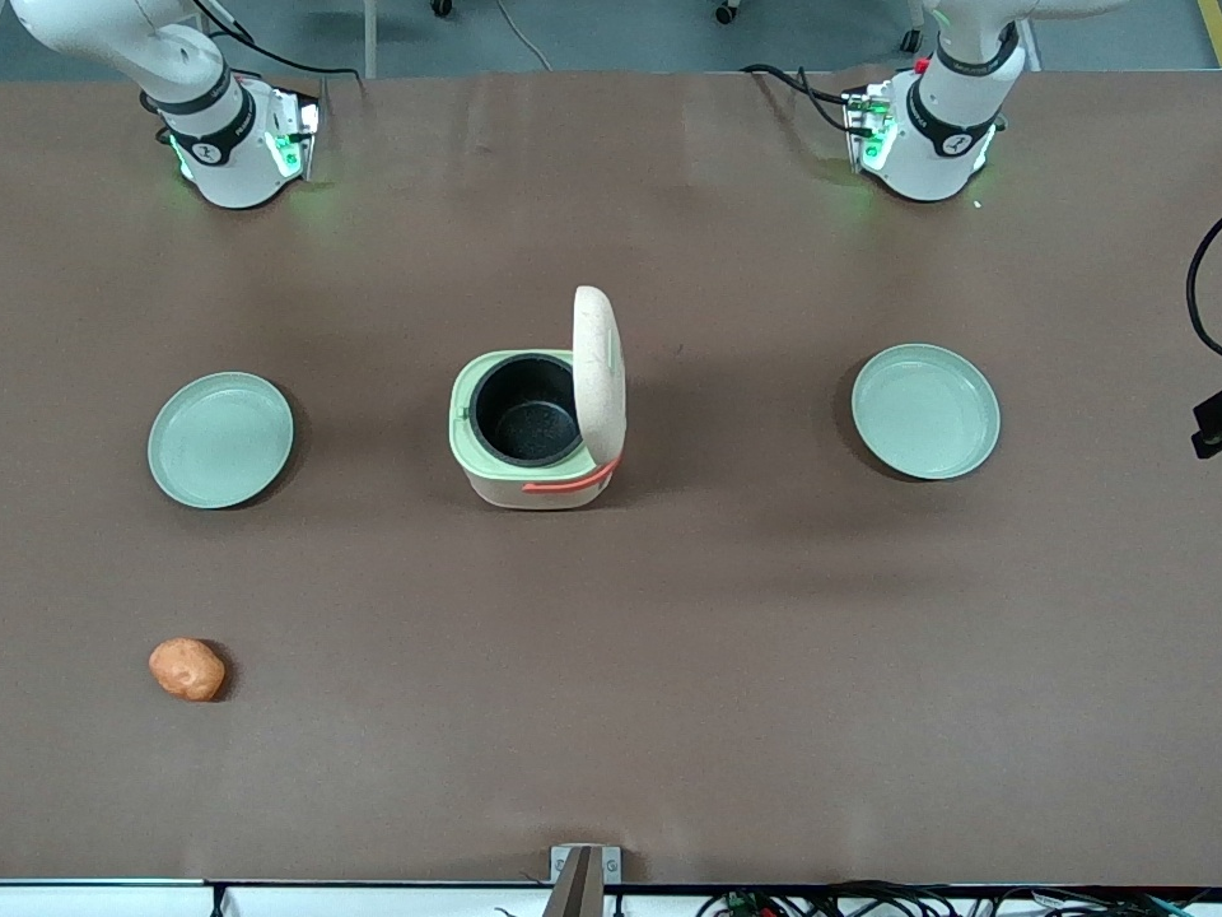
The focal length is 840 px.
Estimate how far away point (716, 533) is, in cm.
110.0
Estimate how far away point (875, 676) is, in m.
1.028
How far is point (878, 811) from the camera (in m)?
0.980
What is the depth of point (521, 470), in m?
0.961
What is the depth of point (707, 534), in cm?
110.2
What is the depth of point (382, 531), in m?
1.115
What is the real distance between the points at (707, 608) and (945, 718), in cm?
30.9
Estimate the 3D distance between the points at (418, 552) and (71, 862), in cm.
53.0
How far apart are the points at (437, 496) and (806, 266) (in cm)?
63.5
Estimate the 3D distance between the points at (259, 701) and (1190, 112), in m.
1.637
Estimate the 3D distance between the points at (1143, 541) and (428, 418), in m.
0.958
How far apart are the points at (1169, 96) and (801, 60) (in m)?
1.269
